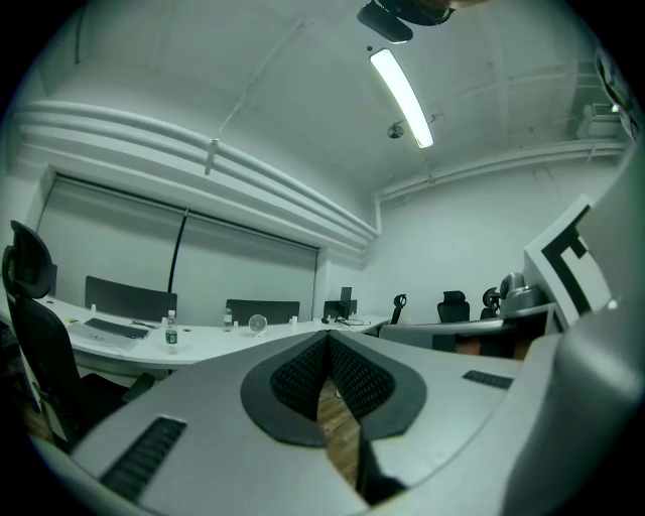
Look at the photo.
> Work out how far the fan at (258, 324) is from the camera's viewpoint.
It's about 3.5ft away.
> what's the real distance the long white desk at (202, 345) to the fan at (258, 324)
1.4ft
> Straight-line distance, the point at (240, 311) to the point at (373, 310)?
Just about 6.9ft.
